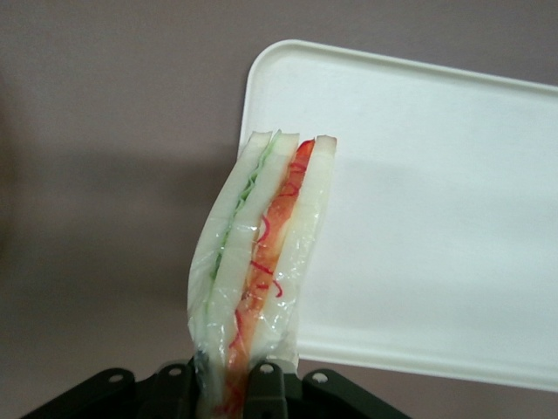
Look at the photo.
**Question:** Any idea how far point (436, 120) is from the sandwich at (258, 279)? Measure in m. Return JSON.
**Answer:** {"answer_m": 0.223}

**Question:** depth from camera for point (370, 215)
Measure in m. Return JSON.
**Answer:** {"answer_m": 0.295}

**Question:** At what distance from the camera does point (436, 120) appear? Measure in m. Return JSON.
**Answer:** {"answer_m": 0.277}

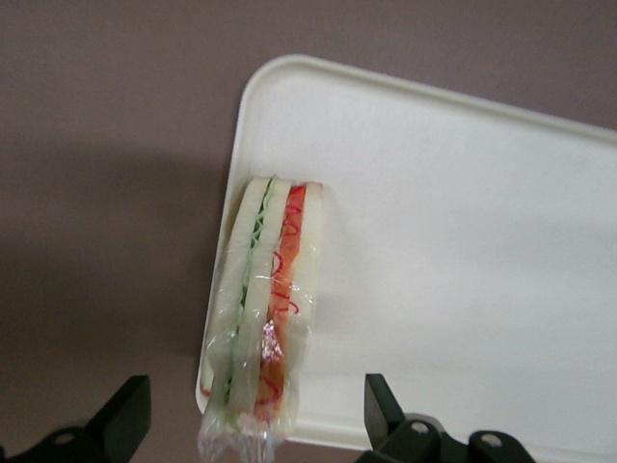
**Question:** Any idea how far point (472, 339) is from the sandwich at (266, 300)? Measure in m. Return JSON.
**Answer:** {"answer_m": 0.176}

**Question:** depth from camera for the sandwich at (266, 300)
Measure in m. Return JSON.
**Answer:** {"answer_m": 0.187}

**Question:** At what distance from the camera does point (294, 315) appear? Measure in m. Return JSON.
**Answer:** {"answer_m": 0.188}

